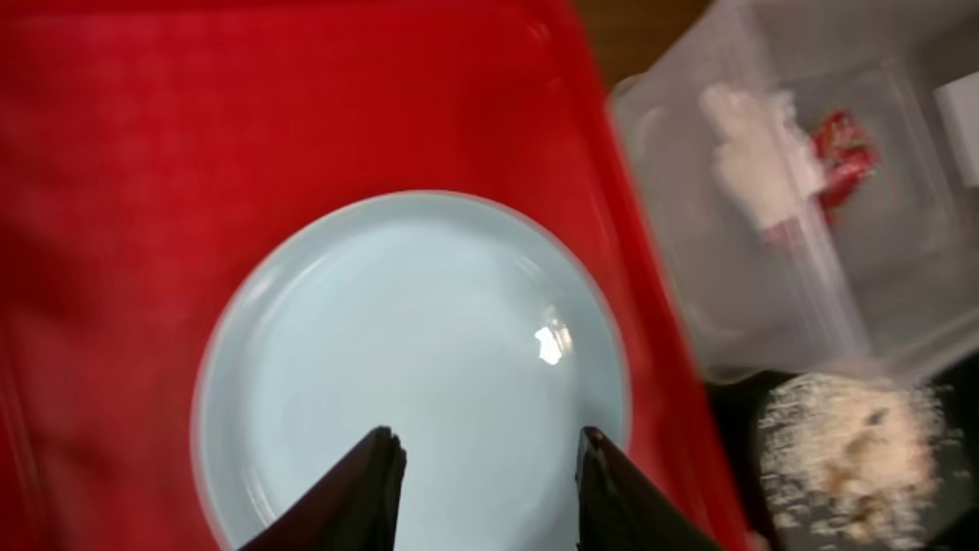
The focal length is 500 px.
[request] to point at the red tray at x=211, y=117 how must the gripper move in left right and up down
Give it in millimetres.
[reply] 119 left, 40 up
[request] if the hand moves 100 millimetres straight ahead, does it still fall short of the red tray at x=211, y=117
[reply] yes
